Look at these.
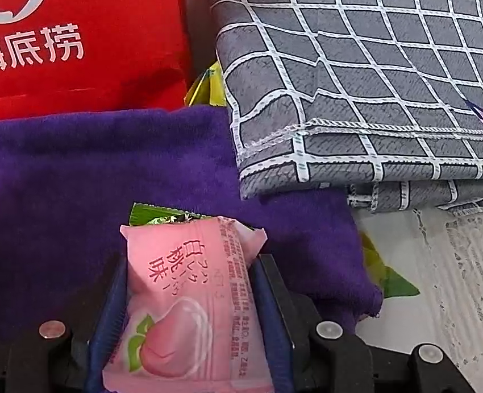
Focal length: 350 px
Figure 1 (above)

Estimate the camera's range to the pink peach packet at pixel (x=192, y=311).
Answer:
about 9.3 centimeters
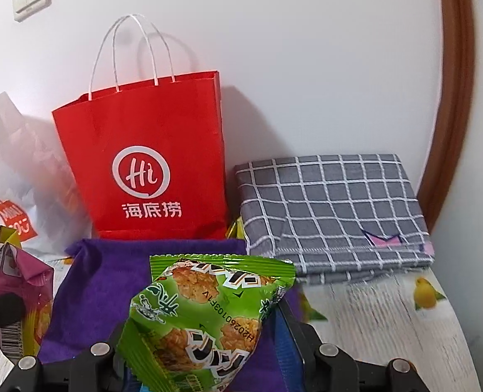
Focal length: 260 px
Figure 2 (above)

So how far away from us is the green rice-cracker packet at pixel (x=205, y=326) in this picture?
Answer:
about 8.2 centimeters
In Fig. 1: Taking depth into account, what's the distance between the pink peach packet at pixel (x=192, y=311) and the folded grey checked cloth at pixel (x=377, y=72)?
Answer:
about 20.9 centimeters
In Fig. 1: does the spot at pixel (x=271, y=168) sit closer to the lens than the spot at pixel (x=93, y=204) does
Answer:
yep
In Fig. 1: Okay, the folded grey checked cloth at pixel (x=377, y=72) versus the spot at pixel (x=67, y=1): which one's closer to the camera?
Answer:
the spot at pixel (x=67, y=1)
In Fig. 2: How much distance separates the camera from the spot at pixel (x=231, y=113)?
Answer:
about 42.3 centimeters
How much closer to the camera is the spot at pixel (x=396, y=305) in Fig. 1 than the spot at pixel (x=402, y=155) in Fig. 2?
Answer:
28.9 centimeters
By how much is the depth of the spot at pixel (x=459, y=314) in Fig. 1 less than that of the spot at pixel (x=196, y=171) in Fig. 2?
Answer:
16.1 centimeters
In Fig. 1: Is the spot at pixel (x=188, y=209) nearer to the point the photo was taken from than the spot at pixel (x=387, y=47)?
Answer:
yep
